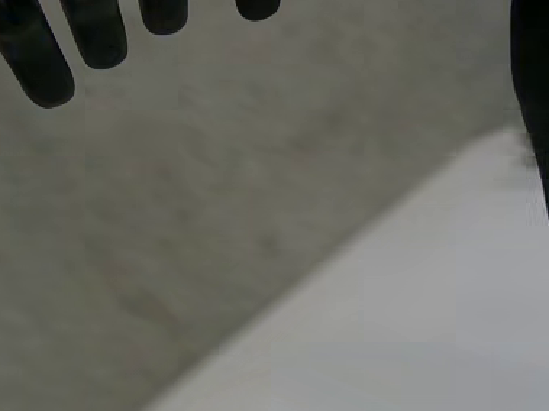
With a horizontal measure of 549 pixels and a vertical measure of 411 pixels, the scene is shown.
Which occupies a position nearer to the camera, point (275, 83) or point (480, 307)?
point (480, 307)

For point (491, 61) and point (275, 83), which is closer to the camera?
point (275, 83)

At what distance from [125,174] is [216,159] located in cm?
11.9

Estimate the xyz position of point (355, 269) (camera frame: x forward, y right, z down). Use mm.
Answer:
(705, 101, 80)

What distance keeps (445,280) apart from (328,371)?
14.7cm

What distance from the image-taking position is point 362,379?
1.525ft

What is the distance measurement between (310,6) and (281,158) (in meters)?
0.23

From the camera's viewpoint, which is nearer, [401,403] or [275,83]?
[401,403]

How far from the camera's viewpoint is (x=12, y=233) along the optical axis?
2.001ft

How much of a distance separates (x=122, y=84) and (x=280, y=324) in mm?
342

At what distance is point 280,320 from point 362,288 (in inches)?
4.49

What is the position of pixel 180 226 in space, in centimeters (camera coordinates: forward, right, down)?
(70.2, -11.6, 2.6)

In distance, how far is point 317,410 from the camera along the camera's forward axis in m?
0.46

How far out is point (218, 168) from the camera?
73.1 centimetres

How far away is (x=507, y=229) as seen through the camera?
578 millimetres

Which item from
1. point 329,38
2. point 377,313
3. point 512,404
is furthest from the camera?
point 329,38

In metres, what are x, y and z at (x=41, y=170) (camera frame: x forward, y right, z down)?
(0.629, -0.258, -0.039)

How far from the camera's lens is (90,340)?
0.64 meters

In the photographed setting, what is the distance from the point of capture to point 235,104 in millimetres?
750

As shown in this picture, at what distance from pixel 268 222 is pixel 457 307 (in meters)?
0.32

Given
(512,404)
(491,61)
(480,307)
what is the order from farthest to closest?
(491,61) → (480,307) → (512,404)

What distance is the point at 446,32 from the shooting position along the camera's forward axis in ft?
3.10

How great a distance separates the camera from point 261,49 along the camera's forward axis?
2.543 ft
